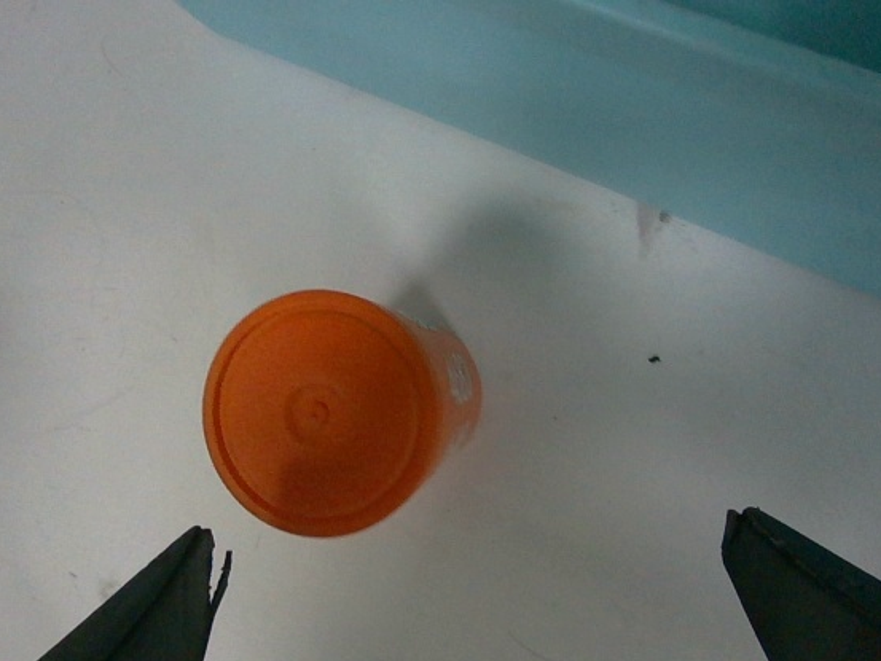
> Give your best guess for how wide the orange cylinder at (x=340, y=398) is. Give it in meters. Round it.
approximately 0.05 m
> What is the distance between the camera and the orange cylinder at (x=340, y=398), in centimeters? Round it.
approximately 11 cm
